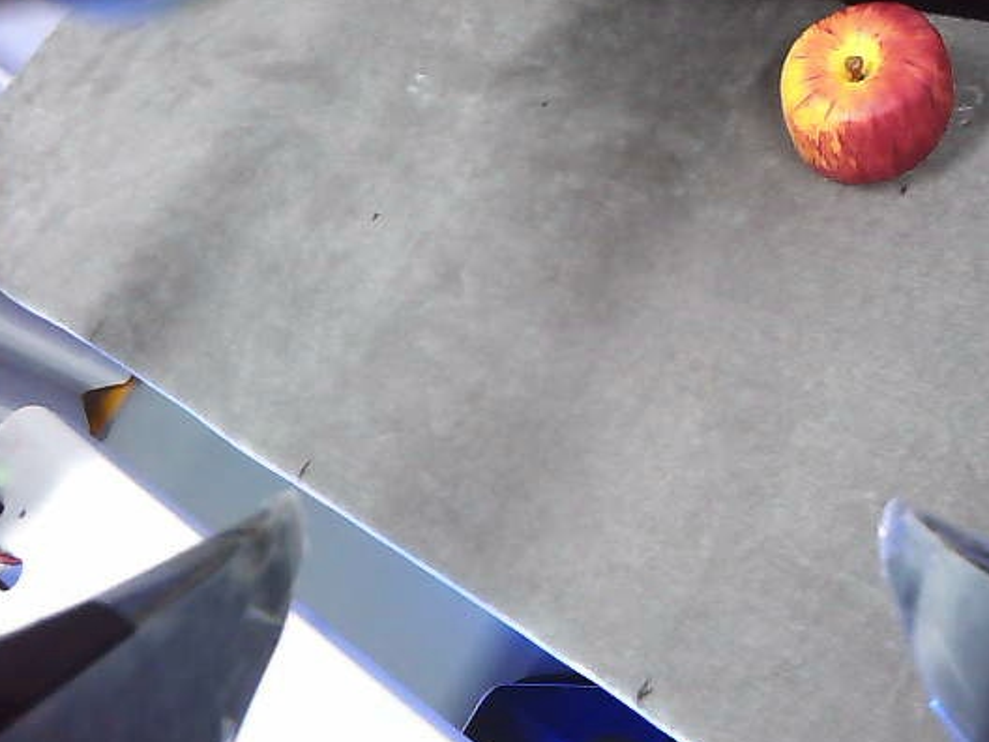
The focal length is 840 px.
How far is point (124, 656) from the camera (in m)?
0.086
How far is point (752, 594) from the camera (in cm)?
33.7
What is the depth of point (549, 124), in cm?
48.8
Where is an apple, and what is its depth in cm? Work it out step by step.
Pixel: (870, 74)
Edge pixels: (852, 5), (884, 179)
Size in pixels = sqrt((884 - 852)^2 + (179 - 5)^2) = 177 px
Physical size: about 7.3 cm
Distance from the camera = focal length * physical size / size in pixels = 840 * 7.3 / 177 = 34.6 cm
